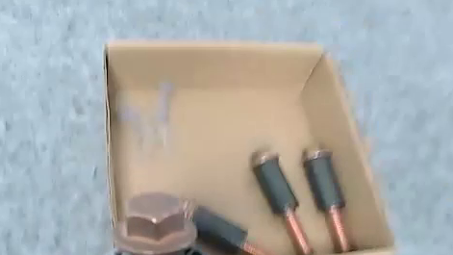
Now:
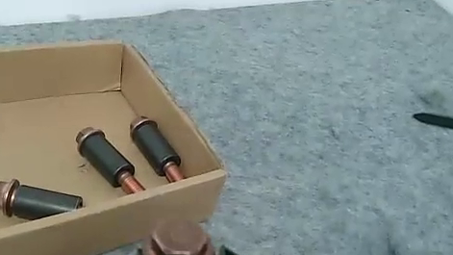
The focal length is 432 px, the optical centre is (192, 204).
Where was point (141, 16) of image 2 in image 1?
out of view
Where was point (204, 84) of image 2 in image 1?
[389, 98]
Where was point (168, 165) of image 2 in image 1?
[333, 211]
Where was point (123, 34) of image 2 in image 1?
[317, 7]
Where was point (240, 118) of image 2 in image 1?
[417, 155]
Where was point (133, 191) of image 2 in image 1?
[293, 235]
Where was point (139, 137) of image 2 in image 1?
[310, 166]
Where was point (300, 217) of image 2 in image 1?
out of view
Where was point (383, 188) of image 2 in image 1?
out of view
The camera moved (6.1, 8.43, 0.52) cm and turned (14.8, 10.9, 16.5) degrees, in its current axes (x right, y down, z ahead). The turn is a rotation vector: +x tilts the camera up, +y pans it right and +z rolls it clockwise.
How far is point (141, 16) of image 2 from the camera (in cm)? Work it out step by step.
Match in image 1: out of view, so can't triangulate
Depth ≈ 45.1 cm
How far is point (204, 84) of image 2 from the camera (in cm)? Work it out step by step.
Match in image 1: (389, 98)
Lens distortion: small
With the camera's turn undone = (389, 98) rotated by (-14.8, -10.9, -16.5) degrees = (273, 178)
Disparity in y = 178 - 84 = 94 px
Pixels from centre = 178 - 204 = -26 px
Depth = (focal length · move down - pixels from centre · move ahead) / disparity = (432 · 8.43 - (-26) · 0.52) / 94 = (3641.76 - (-13.52)) / 94 = 3655.28 / 94 = 38.9 cm
